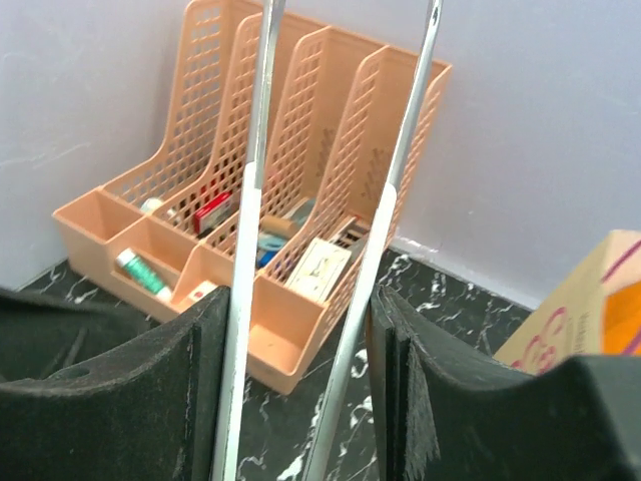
estimated 3D distance, the point at <448, 436> to the point at <264, 234>:
55 cm
distance from the point at <173, 39> to the point at <264, 262>:
35 cm
direct distance the point at <364, 300>–the point at <29, 332>:
11 cm
farther from viewpoint the point at <597, 87> vs the point at <29, 332>:
The point at <597, 87>
distance from camera to the point at <448, 436>:
7 cm
